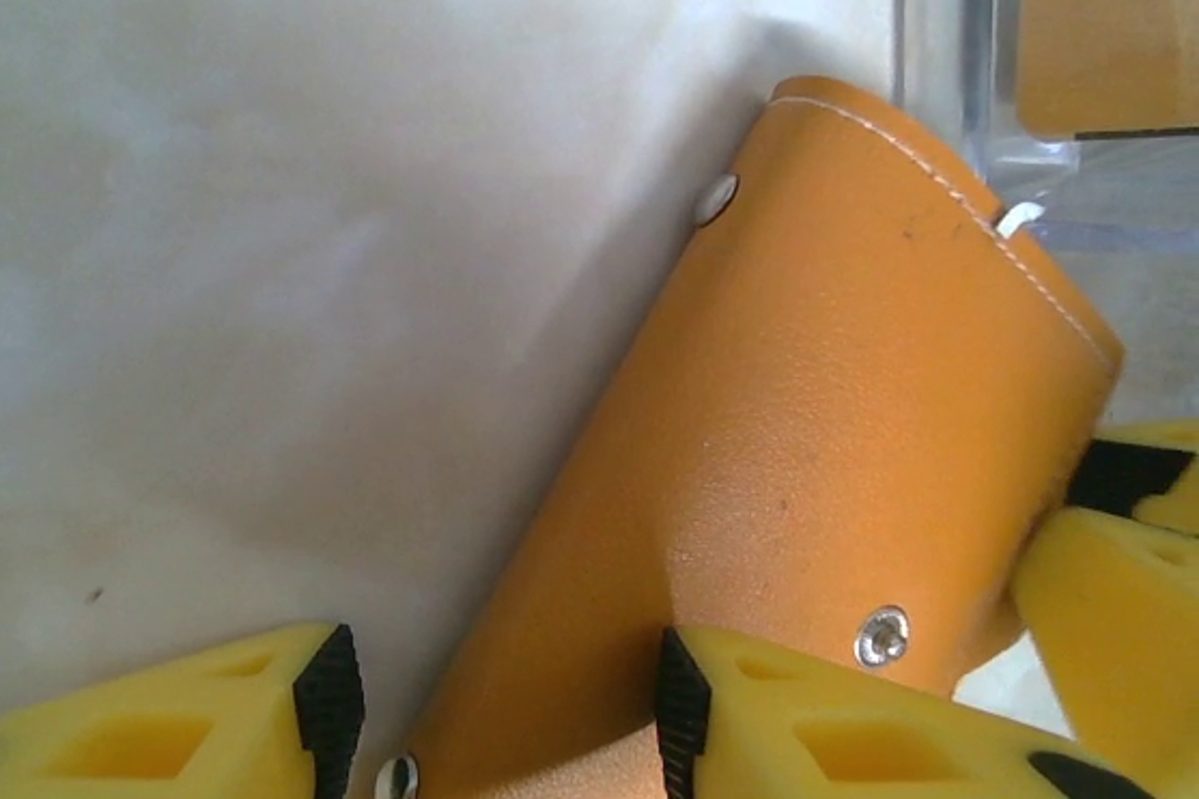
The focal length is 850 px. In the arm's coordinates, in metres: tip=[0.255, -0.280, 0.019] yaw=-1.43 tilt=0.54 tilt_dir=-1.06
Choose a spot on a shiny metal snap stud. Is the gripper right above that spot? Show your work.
Shiny metal snap stud: at (397, 778)
Going straight down, the gripper lands at: (503, 663)
Offset right in the picture ~ -0.013 m
Offset up in the picture ~ -0.011 m
Picture right, in the arm's axes = (cos(yaw), sin(yaw)) = (cos(-1.43), sin(-1.43)) = (0.140, -0.990)
Picture up, in the arm's axes = (-sin(yaw), cos(yaw)) = (0.990, 0.140)
Move = offset right * picture right + offset up * picture up = -0.013 * (0.140, -0.990) + (-0.011) * (0.990, 0.140) = (-0.013, 0.011) m
New position = tip + move = (0.255, -0.280) + (-0.013, 0.011) = (0.242, -0.269) m
Length of the move = sqrt((-0.013)**2 + 0.011**2) = 0.017 m
Lined up (within 0.02 m)? 0.017 < 0.02, so yes
